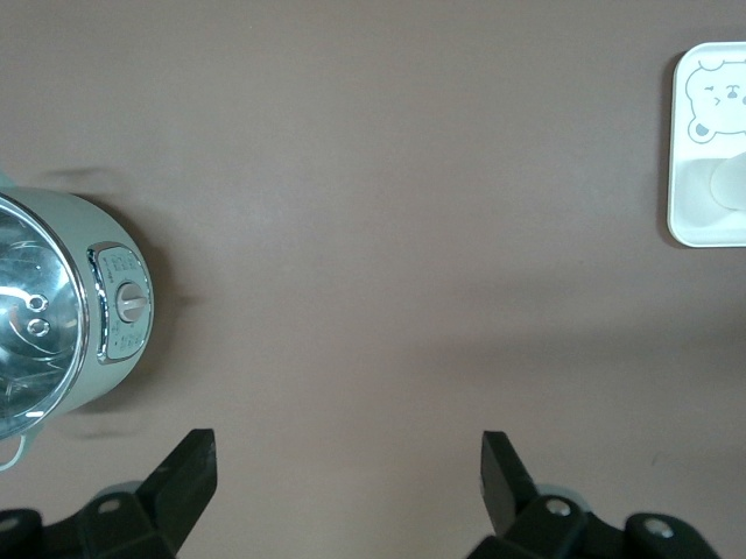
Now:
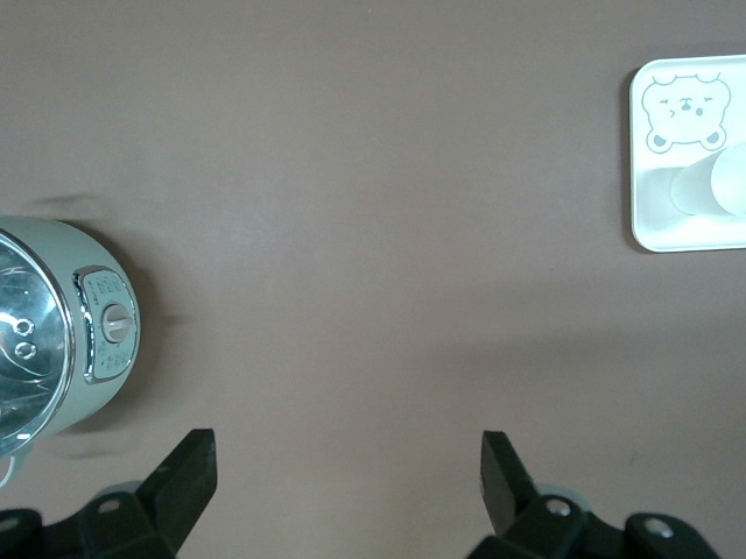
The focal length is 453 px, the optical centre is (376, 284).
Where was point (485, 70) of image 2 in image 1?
[521, 49]
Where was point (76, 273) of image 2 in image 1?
[90, 248]
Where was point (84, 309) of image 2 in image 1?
[98, 286]
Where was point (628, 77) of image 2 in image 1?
[674, 60]
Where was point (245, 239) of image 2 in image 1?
[264, 219]
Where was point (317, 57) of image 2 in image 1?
[345, 30]
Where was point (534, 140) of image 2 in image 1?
[569, 125]
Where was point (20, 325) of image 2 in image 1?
[33, 301]
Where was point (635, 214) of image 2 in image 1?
[672, 207]
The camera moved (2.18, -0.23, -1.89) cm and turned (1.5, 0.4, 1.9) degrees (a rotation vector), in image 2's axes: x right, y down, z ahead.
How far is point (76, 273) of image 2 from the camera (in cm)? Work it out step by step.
Same point in image 1: (90, 248)
Lens distortion: small
With the camera's turn undone = (90, 248) rotated by (-1.5, -0.4, -1.9) degrees = (85, 269)
Parallax in x = 85 - 76 = 9 px, too small to triangulate
Estimated depth ~ 44.6 cm
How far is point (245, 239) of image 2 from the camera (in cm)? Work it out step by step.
Same point in image 1: (264, 219)
Lens distortion: small
With the camera's turn undone = (264, 219) rotated by (-1.5, -0.4, -1.9) degrees = (259, 235)
Parallax in x = 259 - 245 = 14 px
Pixels from centre = 259 - 376 = -117 px
Depth = (focal length * move right - pixels from centre * move ahead) / parallax = (453 * 2.18 - (-117) * (-1.89)) / 14 = (987.54 - 221.13) / 14 = 766.41 / 14 = 54.7 cm
